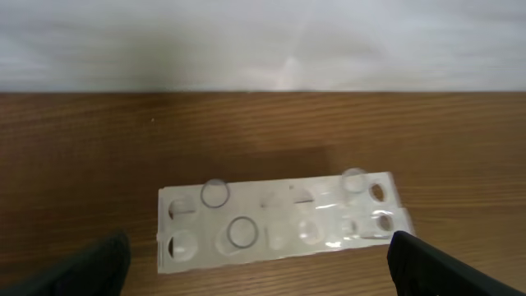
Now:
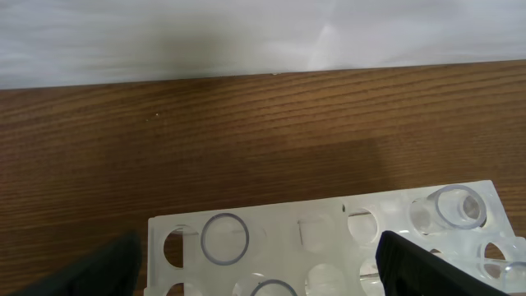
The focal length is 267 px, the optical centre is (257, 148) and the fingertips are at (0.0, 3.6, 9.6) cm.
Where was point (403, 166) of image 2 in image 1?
[346, 168]
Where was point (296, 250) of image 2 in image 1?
[258, 211]
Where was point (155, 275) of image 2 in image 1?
[163, 225]
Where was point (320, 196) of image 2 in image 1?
[275, 178]
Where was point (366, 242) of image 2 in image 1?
[305, 209]
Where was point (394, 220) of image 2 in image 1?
[325, 197]
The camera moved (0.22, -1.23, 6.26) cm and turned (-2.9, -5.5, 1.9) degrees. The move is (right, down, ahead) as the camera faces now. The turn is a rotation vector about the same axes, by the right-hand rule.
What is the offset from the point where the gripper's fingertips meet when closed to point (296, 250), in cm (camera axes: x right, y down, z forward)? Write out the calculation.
Match in image 1: (258, 211)
Lens distortion: small
With the camera's turn undone = (258, 211) rotated by (2.9, 5.5, -1.9) degrees = (285, 197)
Parallax in y = 197 - 250 = -53 px
Pixels from centre = 197 - 148 = 49 px
Depth = (focal length * move down - pixels from centre * move ahead) / parallax = (267 * (-1.23) - 49 * 6.26) / (-53) = (-328.41 - 306.74) / (-53) = -635.15 / (-53) = 12.0 cm
Right of the camera = (x - centre x) * depth / focal length = (296 - 257) * 12.0 / 267 = 1.8 cm
Down from the camera = (y - centre y) * depth / focal length = (250 - 148) * 12.0 / 267 = 4.6 cm
From the fingertips = (right, down, depth) - fingertips = (1.8, 4.6, 12.0) - (0.0, 3.6, 9.6) = (1.8, 1.0, 2.4) cm
If I closed now, would that point be between the fingertips? no
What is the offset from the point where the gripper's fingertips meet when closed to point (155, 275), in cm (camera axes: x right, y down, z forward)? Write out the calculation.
Match in image 1: (163, 225)
Lens distortion: small
With the camera's turn undone = (163, 225) rotated by (2.9, 5.5, -1.9) degrees = (194, 211)
Parallax in y = 211 - 275 = -64 px
Pixels from centre = 211 - 148 = 63 px
Depth = (focal length * move down - pixels from centre * move ahead) / parallax = (267 * (-1.23) - 63 * 6.26) / (-64) = (-328.41 - 394.38) / (-64) = -722.79 / (-64) = 11.3 cm
Right of the camera = (x - centre x) * depth / focal length = (155 - 257) * 11.3 / 267 = -4.3 cm
Down from the camera = (y - centre y) * depth / focal length = (275 - 148) * 11.3 / 267 = 5.4 cm
From the fingertips = (right, down, depth) - fingertips = (-4.3, 5.4, 11.3) - (0.0, 3.6, 9.6) = (-4.3, 1.8, 1.7) cm
If I closed now, would that point be between the fingertips? no
